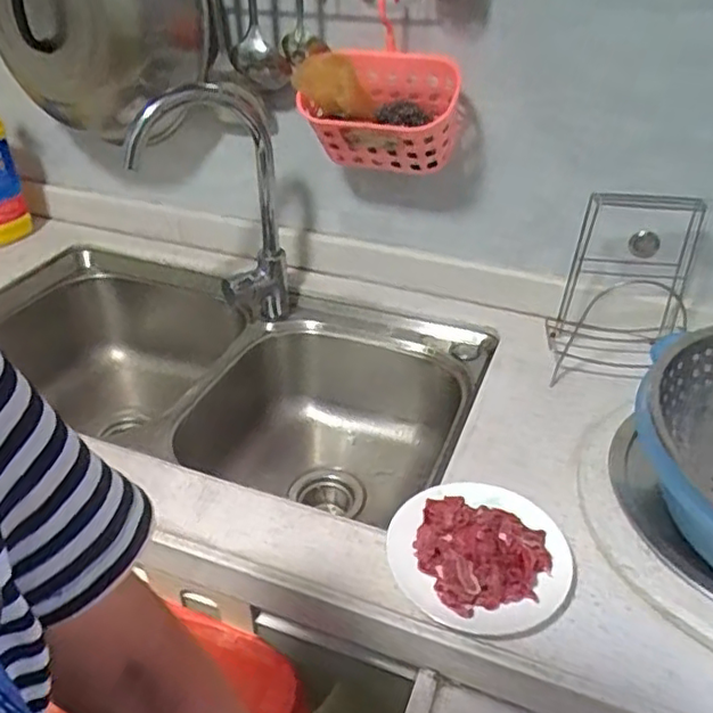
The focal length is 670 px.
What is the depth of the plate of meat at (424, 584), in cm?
60.3
